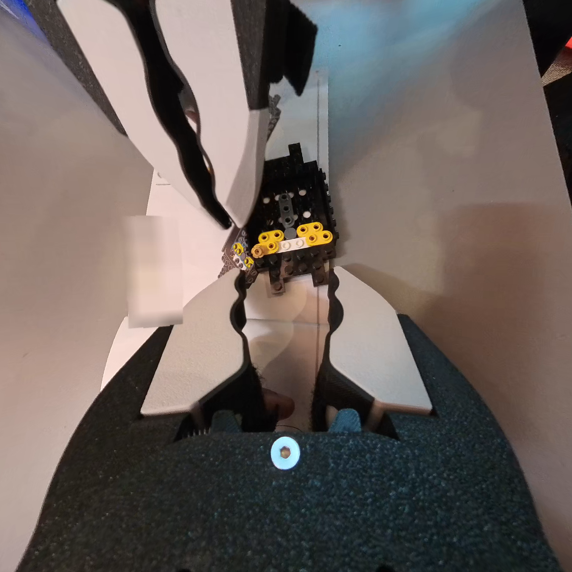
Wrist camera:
Find out if the white plate at x=292, y=244 is farther than 3 inches from the camera
Return a boolean.
true

Find out if the model at x=239, y=256 is farther than 3 inches from the camera
Return a boolean.
true

Find out if the spot at x=67, y=246 is farther than 14 inches from the camera
Return a boolean.
false

